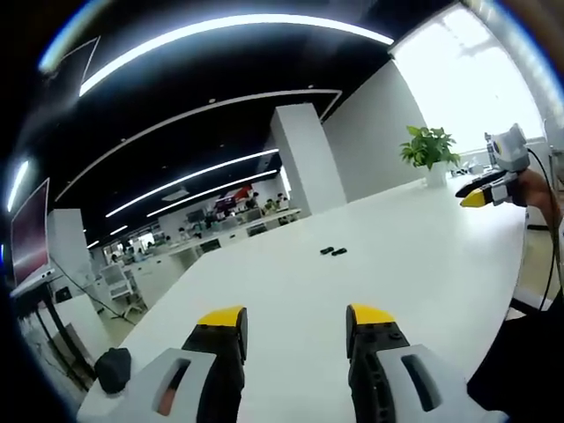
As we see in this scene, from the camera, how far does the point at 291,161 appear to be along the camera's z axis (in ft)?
9.549

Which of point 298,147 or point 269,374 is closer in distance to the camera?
point 269,374

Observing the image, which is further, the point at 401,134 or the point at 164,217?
the point at 164,217

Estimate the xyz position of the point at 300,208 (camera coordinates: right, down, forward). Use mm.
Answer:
(151, -242, 3103)

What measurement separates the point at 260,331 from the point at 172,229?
5282 millimetres

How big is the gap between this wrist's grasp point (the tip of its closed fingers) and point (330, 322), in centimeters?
11.3

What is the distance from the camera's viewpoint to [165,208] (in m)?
4.411

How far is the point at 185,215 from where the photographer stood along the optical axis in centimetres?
458.0

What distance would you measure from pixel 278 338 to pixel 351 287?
0.433 ft

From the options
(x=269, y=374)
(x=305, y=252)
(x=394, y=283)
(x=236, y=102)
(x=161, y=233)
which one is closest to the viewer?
(x=269, y=374)

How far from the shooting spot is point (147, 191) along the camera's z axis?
382.9cm

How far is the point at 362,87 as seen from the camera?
7.288 feet

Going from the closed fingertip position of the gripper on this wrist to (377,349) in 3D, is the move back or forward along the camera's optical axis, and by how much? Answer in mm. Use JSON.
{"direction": "back", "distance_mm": 68}

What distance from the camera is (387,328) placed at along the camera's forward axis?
68 millimetres

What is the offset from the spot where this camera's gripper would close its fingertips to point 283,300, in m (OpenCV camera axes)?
(-0.010, 0.077, 0.170)

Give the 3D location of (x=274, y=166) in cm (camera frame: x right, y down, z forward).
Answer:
(-44.2, -151.1, 491.0)

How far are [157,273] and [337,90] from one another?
4.101m

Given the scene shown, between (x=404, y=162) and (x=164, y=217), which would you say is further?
(x=164, y=217)

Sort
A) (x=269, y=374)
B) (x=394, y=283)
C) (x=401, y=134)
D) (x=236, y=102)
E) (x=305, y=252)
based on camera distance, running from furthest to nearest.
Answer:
(x=236, y=102) → (x=401, y=134) → (x=305, y=252) → (x=394, y=283) → (x=269, y=374)

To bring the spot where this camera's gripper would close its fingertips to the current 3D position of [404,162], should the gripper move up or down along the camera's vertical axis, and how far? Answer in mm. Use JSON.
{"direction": "up", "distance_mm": 865}

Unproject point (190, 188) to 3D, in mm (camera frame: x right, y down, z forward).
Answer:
(-2745, -958, 4581)

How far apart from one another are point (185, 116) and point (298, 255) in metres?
3.402

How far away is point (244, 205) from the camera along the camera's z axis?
474.4cm

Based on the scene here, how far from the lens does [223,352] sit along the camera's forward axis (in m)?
0.061

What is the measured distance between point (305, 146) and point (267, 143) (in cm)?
178.8

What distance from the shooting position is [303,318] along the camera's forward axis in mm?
226

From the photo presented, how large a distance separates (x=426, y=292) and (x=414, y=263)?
0.273 ft
